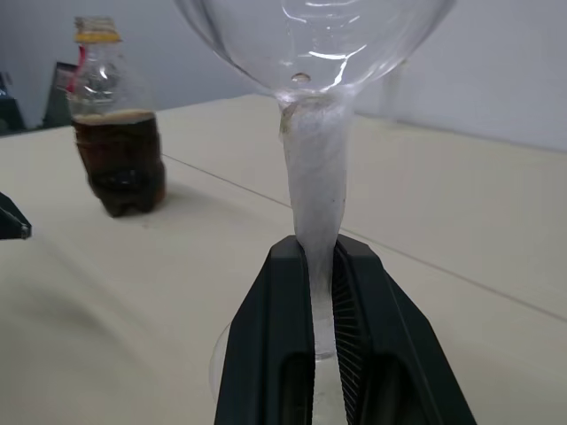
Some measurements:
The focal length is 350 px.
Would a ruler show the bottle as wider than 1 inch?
yes
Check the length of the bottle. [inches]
6 inches
